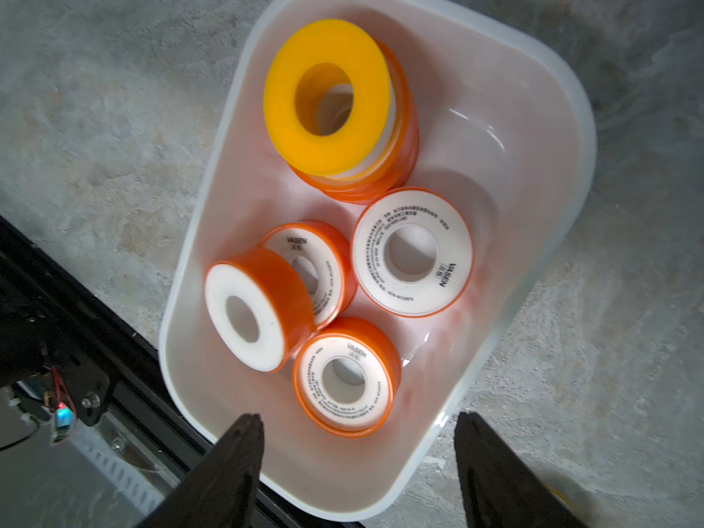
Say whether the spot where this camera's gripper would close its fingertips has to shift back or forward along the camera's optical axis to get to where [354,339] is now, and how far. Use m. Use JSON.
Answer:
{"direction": "forward", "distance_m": 0.093}

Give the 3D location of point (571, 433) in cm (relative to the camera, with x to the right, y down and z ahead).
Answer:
(14.0, 10.1, 19.1)

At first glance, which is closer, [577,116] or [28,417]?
[577,116]

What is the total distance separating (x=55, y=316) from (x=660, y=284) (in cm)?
47.5

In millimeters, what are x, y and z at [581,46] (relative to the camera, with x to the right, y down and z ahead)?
(124, -110, 159)

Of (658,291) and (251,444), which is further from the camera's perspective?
(658,291)

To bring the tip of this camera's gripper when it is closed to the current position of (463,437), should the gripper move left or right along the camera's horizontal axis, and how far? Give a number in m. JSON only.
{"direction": "right", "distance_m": 0.032}

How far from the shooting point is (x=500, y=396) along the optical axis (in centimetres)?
19.9

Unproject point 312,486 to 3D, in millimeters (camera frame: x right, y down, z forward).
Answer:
(-24, 125, 179)

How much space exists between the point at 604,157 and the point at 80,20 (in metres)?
0.369

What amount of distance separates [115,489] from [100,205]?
10.88 inches

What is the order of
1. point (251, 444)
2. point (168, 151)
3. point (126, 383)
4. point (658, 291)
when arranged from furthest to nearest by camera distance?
point (126, 383), point (168, 151), point (658, 291), point (251, 444)

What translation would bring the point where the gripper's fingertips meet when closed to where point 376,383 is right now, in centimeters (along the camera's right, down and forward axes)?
(1.5, 2.1, 9.4)

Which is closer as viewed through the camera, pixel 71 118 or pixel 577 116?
pixel 577 116

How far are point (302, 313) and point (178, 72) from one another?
0.608 feet

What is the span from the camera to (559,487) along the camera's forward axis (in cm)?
19.8

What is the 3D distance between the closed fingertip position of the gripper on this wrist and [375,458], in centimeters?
11.4

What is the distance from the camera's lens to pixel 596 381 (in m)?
0.183

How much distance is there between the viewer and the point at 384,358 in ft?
0.618

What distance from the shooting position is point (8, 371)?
0.266 m

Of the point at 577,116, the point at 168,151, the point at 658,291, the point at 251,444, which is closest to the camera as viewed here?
the point at 251,444

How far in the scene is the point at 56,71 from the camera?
9.27 inches

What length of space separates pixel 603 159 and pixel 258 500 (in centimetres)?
35.2

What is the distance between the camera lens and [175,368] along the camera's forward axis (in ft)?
0.657

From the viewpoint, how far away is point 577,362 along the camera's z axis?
0.184 meters

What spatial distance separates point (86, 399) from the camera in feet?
0.931

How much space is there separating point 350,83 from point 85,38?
0.779 feet
